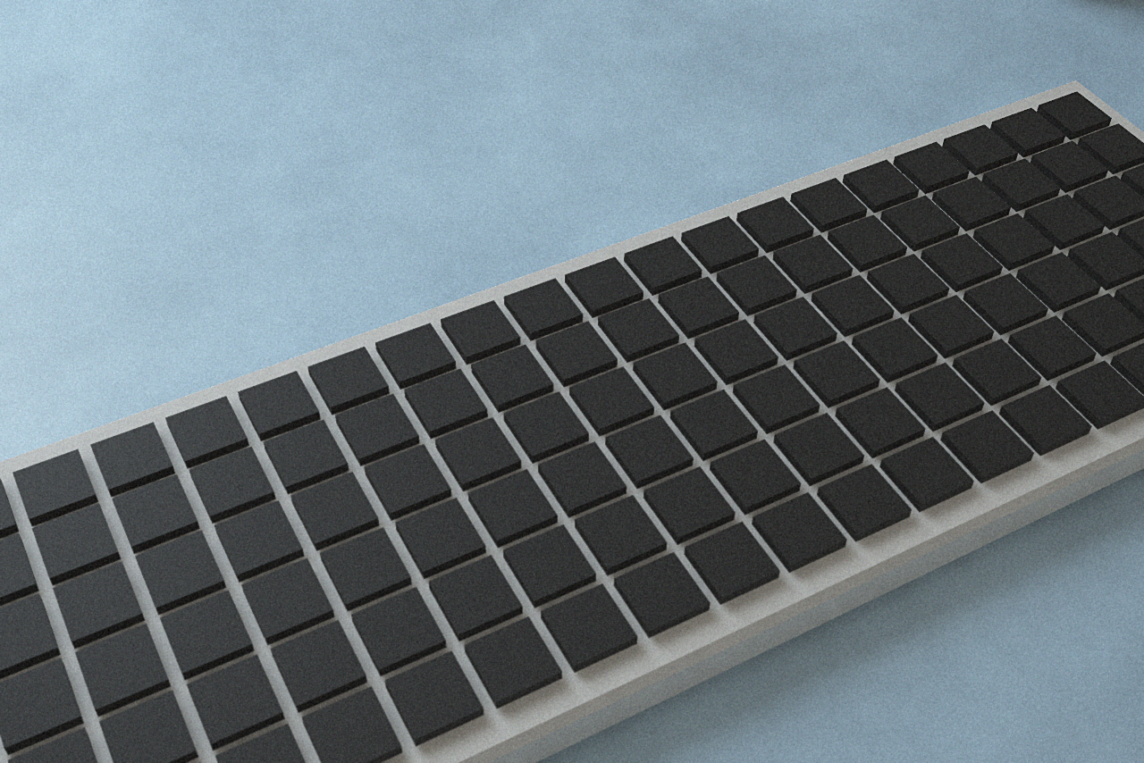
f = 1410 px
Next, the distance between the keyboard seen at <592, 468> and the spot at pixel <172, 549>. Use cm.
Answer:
10.1 cm
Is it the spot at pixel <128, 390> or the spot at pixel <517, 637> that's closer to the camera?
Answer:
The spot at pixel <517, 637>
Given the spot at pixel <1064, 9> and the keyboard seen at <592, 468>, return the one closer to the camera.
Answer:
The keyboard seen at <592, 468>
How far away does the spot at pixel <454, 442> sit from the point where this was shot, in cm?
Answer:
35.0 cm
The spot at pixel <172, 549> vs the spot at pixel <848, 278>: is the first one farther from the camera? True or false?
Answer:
False
